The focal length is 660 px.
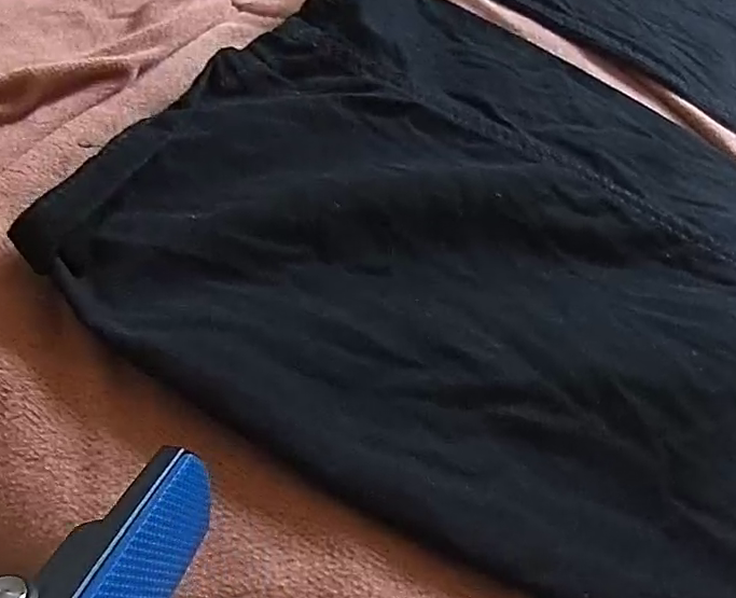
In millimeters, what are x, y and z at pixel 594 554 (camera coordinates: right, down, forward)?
(59, 70, 163)

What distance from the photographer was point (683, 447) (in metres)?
0.188

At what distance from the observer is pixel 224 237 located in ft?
0.652

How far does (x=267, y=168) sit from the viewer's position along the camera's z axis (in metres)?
0.221

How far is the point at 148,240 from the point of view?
0.624 feet

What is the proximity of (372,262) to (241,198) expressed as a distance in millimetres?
47

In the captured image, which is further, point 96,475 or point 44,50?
point 44,50

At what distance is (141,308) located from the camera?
17.7cm

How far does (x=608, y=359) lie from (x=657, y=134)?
143 millimetres

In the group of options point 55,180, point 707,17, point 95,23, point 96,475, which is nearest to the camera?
point 96,475

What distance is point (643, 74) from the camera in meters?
0.327

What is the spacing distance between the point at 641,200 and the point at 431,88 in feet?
0.332

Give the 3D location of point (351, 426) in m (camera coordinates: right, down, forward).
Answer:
(-0.005, 0.033, 0.171)

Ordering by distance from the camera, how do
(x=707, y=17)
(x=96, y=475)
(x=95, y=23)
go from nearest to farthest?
(x=96, y=475) < (x=95, y=23) < (x=707, y=17)

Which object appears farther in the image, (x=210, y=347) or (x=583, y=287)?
(x=583, y=287)

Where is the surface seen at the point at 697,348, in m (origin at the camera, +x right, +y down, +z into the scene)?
(0.115, 0.019, 0.213)

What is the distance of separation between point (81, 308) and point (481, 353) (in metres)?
0.115

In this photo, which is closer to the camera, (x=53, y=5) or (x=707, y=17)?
(x=53, y=5)

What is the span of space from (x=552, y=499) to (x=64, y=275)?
0.147 metres

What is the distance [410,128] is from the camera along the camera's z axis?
0.254 meters

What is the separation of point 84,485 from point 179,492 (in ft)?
0.215

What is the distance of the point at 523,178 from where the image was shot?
241mm

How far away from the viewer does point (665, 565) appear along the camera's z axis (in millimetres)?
164
